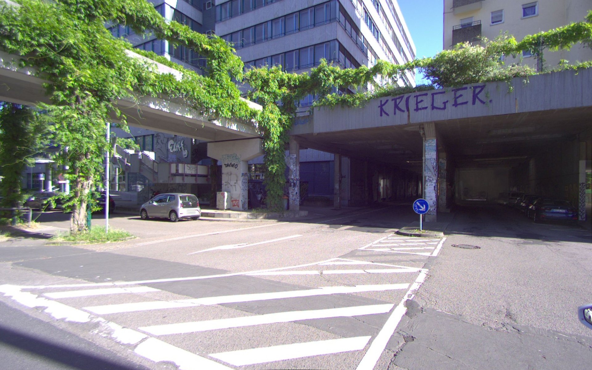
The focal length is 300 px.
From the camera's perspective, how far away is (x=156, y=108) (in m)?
12.5

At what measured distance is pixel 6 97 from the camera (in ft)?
36.3

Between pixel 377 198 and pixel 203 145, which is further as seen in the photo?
pixel 377 198

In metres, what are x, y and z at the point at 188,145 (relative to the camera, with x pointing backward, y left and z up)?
(-23.16, 8.35, 3.03)

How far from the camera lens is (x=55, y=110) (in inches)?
351

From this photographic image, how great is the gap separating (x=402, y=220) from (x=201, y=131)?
13.3 meters

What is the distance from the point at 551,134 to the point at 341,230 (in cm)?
1731

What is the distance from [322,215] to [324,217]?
155 centimetres

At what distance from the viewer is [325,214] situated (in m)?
21.8

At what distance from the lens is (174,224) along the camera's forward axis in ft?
48.3

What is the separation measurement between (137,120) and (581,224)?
23.6 m

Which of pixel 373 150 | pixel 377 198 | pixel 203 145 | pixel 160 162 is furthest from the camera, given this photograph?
pixel 377 198

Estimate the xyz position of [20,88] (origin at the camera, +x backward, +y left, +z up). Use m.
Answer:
(-11.42, 10.46, 3.58)

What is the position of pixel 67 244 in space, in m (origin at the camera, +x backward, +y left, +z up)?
(-8.94, 6.80, -1.63)

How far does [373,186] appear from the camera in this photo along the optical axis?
121ft

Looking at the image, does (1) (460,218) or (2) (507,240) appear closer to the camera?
(2) (507,240)

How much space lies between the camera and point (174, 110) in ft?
43.3

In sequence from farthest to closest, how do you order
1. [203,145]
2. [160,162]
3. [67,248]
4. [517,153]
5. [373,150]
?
1. [517,153]
2. [373,150]
3. [203,145]
4. [160,162]
5. [67,248]

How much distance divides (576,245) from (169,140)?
2457 cm

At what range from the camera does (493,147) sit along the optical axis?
27026mm

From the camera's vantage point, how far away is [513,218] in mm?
18854

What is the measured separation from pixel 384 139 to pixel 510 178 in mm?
36625

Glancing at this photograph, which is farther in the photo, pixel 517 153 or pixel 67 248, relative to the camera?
pixel 517 153
